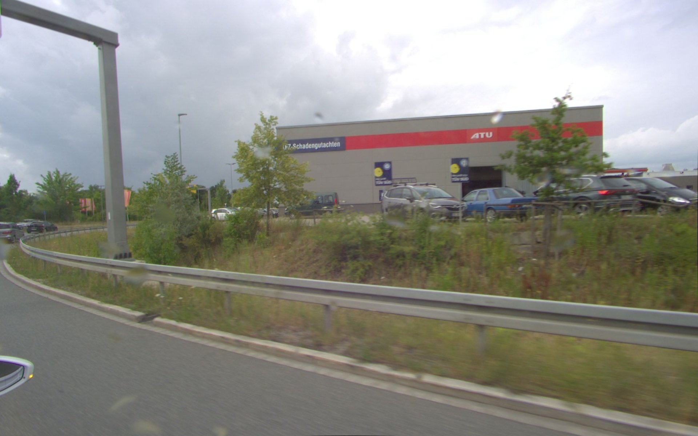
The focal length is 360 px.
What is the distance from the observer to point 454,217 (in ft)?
42.9

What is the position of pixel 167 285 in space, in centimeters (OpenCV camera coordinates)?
(-363, 116, 711)

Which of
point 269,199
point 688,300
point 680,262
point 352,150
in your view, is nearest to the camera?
point 688,300

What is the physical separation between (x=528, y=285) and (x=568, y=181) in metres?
3.73

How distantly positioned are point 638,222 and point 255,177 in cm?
1285

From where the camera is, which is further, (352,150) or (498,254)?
(352,150)

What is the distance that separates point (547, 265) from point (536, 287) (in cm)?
120

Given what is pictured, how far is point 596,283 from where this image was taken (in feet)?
31.1

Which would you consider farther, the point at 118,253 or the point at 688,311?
the point at 118,253

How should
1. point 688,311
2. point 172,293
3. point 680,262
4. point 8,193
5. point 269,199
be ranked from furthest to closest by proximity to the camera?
point 8,193, point 269,199, point 680,262, point 688,311, point 172,293

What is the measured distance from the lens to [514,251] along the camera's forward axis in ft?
36.0

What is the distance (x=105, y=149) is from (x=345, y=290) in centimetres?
854

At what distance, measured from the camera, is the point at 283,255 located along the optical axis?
12628mm

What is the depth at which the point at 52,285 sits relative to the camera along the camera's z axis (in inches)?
352

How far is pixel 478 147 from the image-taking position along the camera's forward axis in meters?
26.6

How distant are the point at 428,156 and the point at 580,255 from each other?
57.7ft

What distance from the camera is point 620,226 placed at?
1108 centimetres

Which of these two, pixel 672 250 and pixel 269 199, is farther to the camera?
pixel 269 199

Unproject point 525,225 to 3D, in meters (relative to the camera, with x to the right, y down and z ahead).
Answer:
(5.91, 0.01, 11.99)

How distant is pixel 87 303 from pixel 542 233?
1217cm

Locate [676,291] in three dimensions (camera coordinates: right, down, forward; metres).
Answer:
(8.45, 1.66, 9.22)

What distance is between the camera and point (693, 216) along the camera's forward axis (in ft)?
35.8

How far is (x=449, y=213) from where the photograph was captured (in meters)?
12.9
